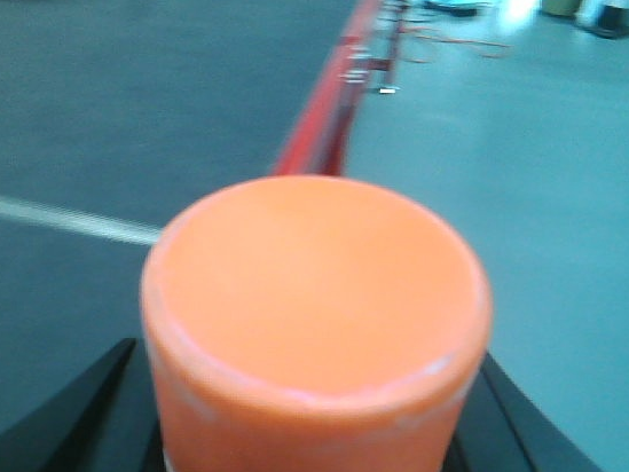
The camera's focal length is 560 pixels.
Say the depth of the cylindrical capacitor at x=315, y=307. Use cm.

8.0 centimeters

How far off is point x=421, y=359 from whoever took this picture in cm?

7.3 centimeters

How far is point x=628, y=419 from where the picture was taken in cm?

154.0 centimeters

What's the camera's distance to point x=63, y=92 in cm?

80.9 centimeters

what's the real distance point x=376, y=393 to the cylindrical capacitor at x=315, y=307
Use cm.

1.6 centimeters

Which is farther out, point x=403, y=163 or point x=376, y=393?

point x=403, y=163

